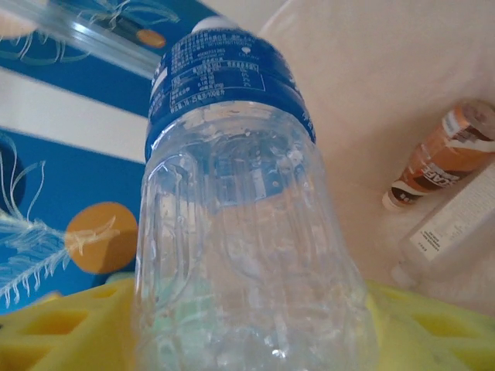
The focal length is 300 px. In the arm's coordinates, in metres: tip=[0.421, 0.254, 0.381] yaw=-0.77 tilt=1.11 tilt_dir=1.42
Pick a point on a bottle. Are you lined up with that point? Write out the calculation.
Bottle: at (454, 236)
Going straight down, the gripper lands at: (250, 294)
Gap right in the picture ~ -0.021 m, ignoring height (the point only appears right of the landing spot because of the viewpoint)
Gap up in the picture ~ 0.059 m
Picture right, in the arm's axes = (cos(yaw), sin(yaw)) = (cos(-0.77), sin(-0.77)) = (0.718, -0.696)
Picture up, in the arm's axes = (-sin(yaw), cos(yaw)) = (0.696, 0.718)
Move = gap right * picture right + gap up * picture up = -0.021 * (0.718, -0.696) + 0.059 * (0.696, 0.718) = (0.026, 0.057) m
New position = tip + move = (0.421, 0.254) + (0.026, 0.057) = (0.447, 0.311) m
Distance to move = sqrt(0.026**2 + 0.057**2) = 0.063 m
Lined up (within 0.02 m)? 0.063 >= 0.02, so no
